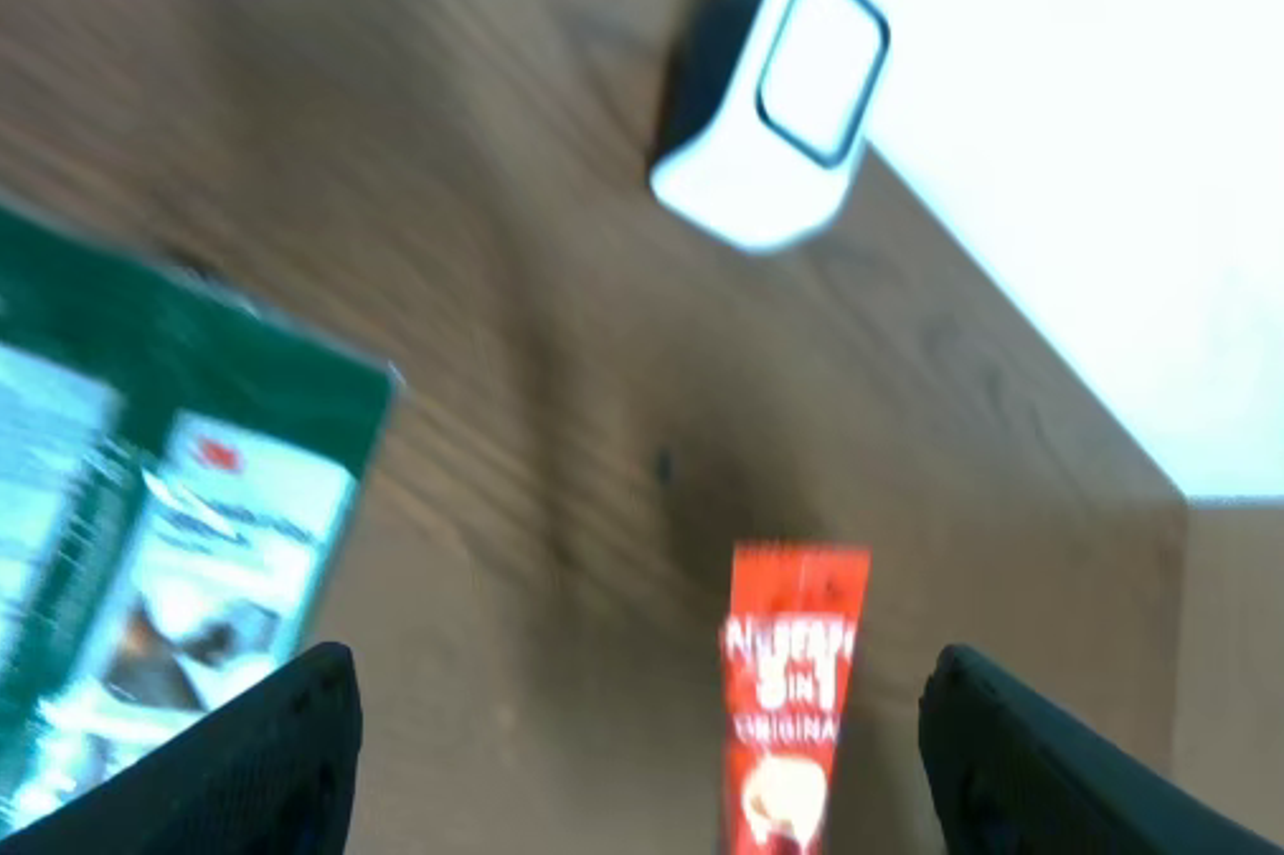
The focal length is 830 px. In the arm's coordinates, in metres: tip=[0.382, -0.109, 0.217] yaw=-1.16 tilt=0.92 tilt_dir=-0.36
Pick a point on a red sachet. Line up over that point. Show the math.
Red sachet: at (798, 698)
Where the gripper would land: (170, 584)
Offset right in the picture ≈ 0.080 m
Offset up in the picture ≈ -0.017 m
Picture right, in the arm's axes = (cos(yaw), sin(yaw)) = (cos(-1.16), sin(-1.16)) = (0.399, -0.917)
Picture up, in the arm's axes = (-sin(yaw), cos(yaw)) = (0.917, 0.399)
Move = offset right · picture right + offset up · picture up = 0.080 · (0.399, -0.917) + (-0.017) · (0.917, 0.399) = (0.016, -0.080) m
Target = tip + move = (0.382, -0.109) + (0.016, -0.080) = (0.398, -0.189) m
Distance to move = √(0.016² + (-0.080)²) = 0.082 m
Lined up to begin with (within 0.02 m)? 0.082 ≥ 0.02, so no
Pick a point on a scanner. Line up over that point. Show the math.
Scanner: at (795, 95)
Where the gripper would land: (170, 584)
Offset right in the picture ≈ 0.230 m
Offset up in the picture ≈ 0.218 m
Picture right, in the arm's axes = (cos(yaw), sin(yaw)) = (cos(-1.16), sin(-1.16)) = (0.399, -0.917)
Picture up, in the arm's axes = (-sin(yaw), cos(yaw)) = (0.917, 0.399)
Move = offset right · picture right + offset up · picture up = 0.230 · (0.399, -0.917) + 0.218 · (0.917, 0.399) = (0.292, -0.124) m
Target = tip + move = (0.382, -0.109) + (0.292, -0.124) = (0.674, -0.233) m
Distance to move = √(0.292² + (-0.124)²) = 0.317 m
Lined up to begin with (within 0.02 m)? 0.317 ≥ 0.02, so no
